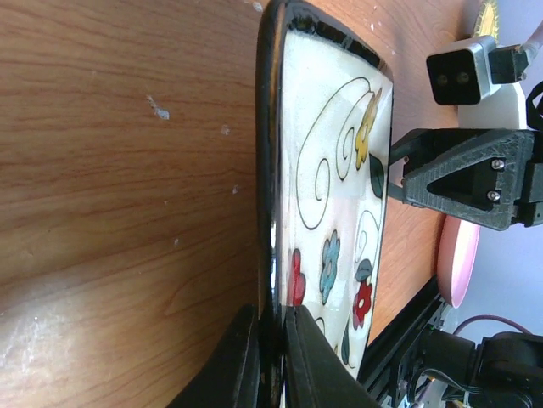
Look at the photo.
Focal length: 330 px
Between pixel <29, 87> and pixel <238, 73>, the greater distance from the camera belongs to pixel <238, 73>.
Between pixel <139, 236> and pixel <506, 223>, the distance is 232 mm.
Seen from the camera, of pixel <227, 335> and pixel <139, 236> the further one is pixel <139, 236>.
Between pixel <16, 79> and pixel <506, 223>, the one that lies farther from the camera is pixel <506, 223>.
Pixel <120, 121> has a depth from the camera of 111 mm.
Pixel <238, 73> lies at a distance from pixel <120, 121> of about 61 mm.
The actual distance between pixel <29, 87> and pixel <16, 79> is close to 3 mm.
